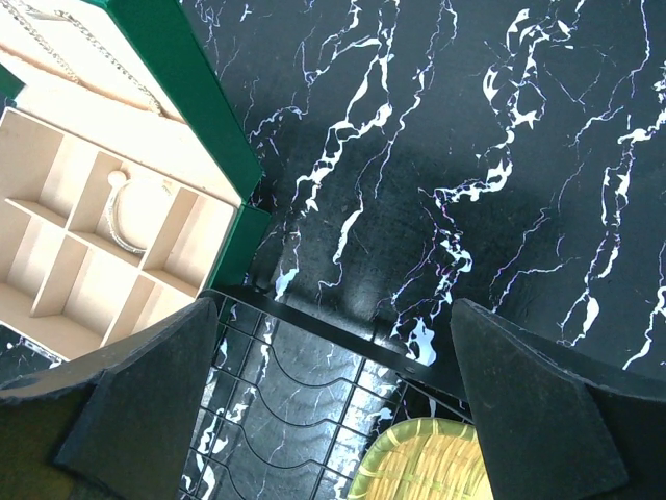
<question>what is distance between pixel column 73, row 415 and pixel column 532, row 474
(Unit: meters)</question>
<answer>0.091 m</answer>
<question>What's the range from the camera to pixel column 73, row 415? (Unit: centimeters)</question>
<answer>6.8 cm</answer>
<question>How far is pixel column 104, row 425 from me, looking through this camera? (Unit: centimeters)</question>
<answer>7.6 cm</answer>
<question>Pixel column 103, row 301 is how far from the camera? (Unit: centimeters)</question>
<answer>37.5 cm</answer>
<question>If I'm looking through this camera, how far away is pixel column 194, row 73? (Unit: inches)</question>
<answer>7.4 in</answer>
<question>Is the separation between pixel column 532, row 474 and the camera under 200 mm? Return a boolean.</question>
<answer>True</answer>
